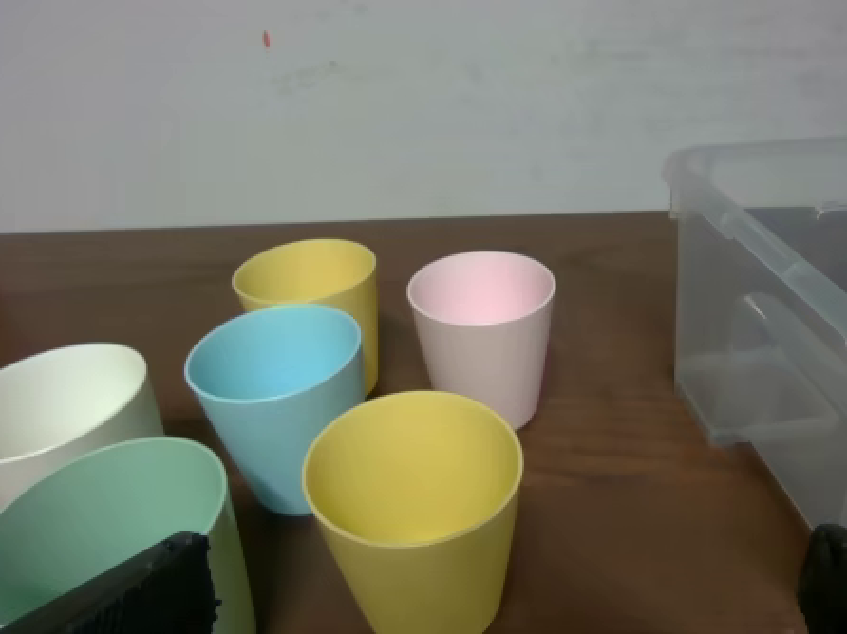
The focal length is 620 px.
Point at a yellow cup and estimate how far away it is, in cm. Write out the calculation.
Pixel: (416, 458)
Endpoints: (376, 399), (488, 623)
Size in the image = sqrt((488 - 376)**2 + (623 - 399)**2) = 250 px
Physical size ~ 9.7 cm
Depth = focal length * physical size / size in the image = 620 * 9.7 / 250 = 24.1 cm
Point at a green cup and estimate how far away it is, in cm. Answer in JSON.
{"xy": [141, 490], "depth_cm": 23.2}
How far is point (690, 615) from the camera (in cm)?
25.3
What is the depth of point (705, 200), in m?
0.283
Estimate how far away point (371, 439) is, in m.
0.242
